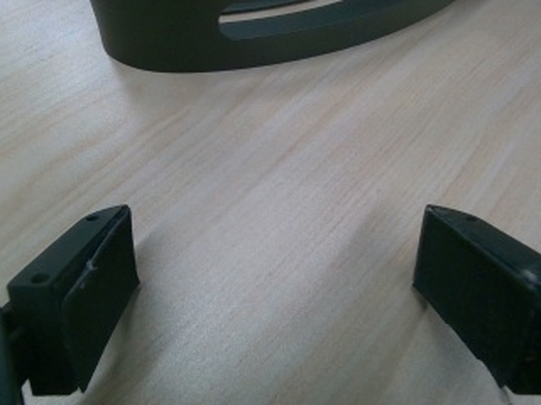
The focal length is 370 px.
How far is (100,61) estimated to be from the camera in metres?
0.152

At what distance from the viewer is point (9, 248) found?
4.26 inches

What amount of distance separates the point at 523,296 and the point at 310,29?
12.8 centimetres

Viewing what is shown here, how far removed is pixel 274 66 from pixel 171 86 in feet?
0.147

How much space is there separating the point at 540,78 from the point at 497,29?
0.033 meters

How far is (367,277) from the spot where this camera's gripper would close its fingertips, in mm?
33

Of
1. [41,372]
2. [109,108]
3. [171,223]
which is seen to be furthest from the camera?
[109,108]

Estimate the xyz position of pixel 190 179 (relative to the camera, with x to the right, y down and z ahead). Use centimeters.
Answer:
(-2.8, -0.8, 12.6)

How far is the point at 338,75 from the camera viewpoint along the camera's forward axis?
0.157m

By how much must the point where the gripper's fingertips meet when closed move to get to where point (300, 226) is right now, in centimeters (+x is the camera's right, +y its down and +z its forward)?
(0.9, 0.2, 0.8)

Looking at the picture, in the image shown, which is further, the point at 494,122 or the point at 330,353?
the point at 494,122

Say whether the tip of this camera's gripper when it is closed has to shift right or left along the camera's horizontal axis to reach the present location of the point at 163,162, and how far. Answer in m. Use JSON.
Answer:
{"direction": "left", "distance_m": 0.039}

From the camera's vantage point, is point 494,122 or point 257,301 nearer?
point 257,301

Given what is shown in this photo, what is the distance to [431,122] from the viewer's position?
145mm

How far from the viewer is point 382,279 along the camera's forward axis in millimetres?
114

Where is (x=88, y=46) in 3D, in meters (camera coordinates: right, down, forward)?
(-0.081, -0.070, 0.156)

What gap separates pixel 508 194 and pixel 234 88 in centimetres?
10.7

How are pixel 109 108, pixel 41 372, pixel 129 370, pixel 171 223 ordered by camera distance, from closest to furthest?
pixel 41 372, pixel 129 370, pixel 171 223, pixel 109 108

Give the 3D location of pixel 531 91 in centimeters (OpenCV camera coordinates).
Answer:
(10.5, -4.5, 15.6)

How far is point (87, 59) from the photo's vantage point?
15.2 centimetres

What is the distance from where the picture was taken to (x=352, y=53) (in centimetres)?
16.4

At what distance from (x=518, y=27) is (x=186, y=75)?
15.3 cm

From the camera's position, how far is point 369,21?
163 mm

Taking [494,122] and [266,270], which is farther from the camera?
[494,122]

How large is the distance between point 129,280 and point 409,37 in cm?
16.0

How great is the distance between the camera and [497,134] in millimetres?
144

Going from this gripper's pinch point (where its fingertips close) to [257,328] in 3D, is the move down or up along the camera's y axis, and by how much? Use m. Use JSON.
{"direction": "down", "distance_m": 0.029}
